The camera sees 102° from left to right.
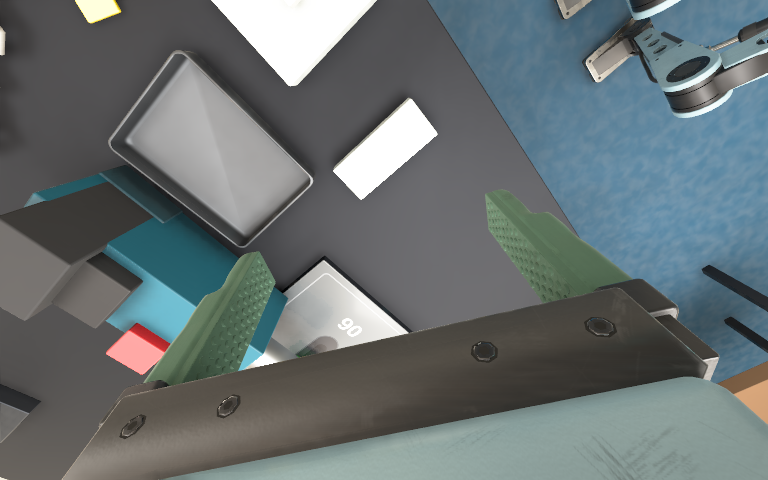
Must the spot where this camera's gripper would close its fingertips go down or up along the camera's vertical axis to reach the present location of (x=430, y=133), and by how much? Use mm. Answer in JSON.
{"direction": "up", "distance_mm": 121}

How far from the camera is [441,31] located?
32.5 centimetres

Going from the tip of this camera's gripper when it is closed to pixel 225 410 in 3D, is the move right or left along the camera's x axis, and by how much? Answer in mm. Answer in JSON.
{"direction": "left", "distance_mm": 26}

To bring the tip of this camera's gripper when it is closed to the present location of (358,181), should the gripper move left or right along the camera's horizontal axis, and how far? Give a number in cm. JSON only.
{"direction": "left", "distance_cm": 2.6}

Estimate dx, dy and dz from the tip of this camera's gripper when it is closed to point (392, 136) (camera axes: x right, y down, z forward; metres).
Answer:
(0.015, -0.118, 0.201)

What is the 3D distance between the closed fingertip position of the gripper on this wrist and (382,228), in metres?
0.277

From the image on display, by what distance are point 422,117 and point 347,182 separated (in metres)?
0.114

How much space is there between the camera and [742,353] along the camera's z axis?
1706 millimetres

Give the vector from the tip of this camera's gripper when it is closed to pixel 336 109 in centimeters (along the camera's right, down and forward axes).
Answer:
(-4.9, -14.9, 20.3)

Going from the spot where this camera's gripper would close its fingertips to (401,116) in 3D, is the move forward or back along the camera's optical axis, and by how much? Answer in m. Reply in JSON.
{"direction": "forward", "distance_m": 0.191}

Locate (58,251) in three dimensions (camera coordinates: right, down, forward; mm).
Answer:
(-274, 10, 262)

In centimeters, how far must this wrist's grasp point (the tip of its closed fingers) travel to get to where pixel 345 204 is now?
26.6

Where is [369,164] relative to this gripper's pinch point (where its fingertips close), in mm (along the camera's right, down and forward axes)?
(-12, -89, 215)

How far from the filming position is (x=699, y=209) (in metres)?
1.275

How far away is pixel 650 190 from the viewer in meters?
1.226

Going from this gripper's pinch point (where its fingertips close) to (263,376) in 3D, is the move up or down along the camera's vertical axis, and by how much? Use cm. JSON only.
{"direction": "down", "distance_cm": 2.9}

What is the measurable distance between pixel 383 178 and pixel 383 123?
6.3 cm

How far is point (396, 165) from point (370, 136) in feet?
0.147

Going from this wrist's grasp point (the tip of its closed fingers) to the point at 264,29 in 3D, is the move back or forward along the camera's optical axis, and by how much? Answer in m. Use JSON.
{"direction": "forward", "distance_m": 0.136}

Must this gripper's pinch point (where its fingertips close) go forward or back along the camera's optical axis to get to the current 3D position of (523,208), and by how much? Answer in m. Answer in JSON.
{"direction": "back", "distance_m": 0.030}
